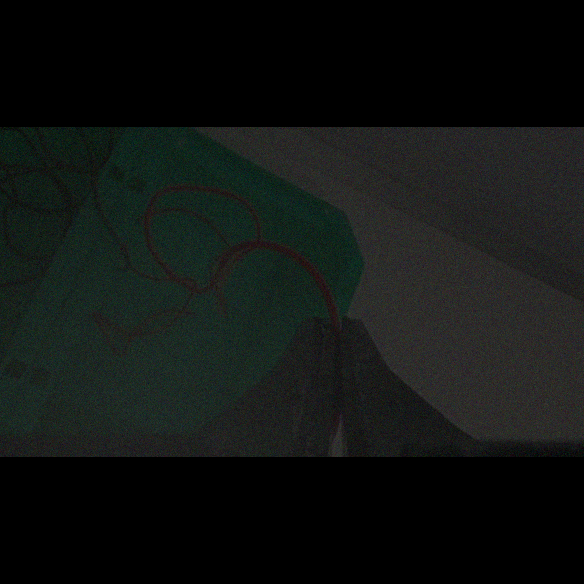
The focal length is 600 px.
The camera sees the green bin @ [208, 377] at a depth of 0.344 metres.
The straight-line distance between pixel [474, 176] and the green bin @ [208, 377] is 0.213 metres.
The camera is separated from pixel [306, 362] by 0.108 metres.
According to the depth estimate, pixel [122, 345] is 0.328 metres from the camera.
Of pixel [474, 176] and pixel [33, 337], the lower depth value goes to pixel [33, 337].
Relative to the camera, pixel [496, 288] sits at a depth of 0.434 metres.
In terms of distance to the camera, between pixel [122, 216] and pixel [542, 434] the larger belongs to pixel [542, 434].
